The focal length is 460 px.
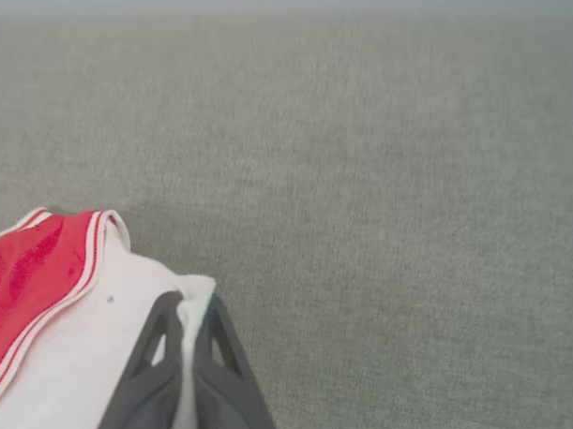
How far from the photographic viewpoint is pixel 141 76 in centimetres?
29.0

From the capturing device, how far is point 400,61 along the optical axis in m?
0.290

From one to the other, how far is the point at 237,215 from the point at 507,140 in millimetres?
141

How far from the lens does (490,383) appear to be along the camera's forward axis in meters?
0.214

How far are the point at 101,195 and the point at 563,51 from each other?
0.270m

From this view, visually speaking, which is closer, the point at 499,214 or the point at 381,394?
the point at 381,394

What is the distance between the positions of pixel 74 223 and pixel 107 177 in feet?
0.148

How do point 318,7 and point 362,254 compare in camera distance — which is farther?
point 318,7

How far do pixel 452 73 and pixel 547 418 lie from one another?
0.585 feet

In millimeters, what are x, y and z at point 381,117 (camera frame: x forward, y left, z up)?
(270, -50, 52)

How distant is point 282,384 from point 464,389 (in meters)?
0.075

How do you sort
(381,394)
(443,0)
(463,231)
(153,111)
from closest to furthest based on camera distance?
(381,394)
(463,231)
(153,111)
(443,0)

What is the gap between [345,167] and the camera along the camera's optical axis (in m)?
0.256

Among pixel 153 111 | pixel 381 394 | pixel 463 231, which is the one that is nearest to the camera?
pixel 381 394

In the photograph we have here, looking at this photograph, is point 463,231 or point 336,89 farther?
point 336,89

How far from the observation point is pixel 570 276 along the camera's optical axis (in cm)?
23.3

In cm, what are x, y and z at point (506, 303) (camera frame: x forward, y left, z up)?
(22.7, -9.4, -4.0)

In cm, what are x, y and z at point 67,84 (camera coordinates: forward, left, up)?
(28.9, 14.4, 8.8)

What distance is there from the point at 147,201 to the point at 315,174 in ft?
0.299

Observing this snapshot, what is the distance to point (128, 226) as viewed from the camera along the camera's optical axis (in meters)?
0.240

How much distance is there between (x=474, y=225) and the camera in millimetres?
242

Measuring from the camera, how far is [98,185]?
0.252 metres

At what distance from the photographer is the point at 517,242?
0.239m
